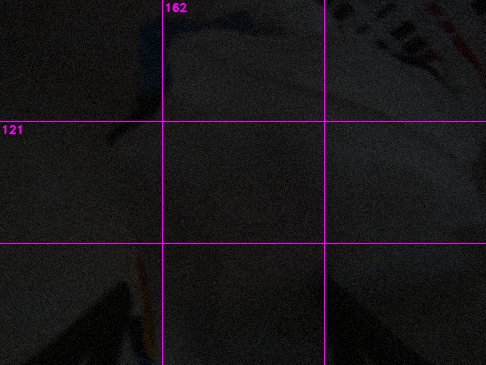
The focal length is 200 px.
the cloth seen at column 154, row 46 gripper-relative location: Left: 2.3 inches / up: 4.0 inches / forward: 5.3 inches.
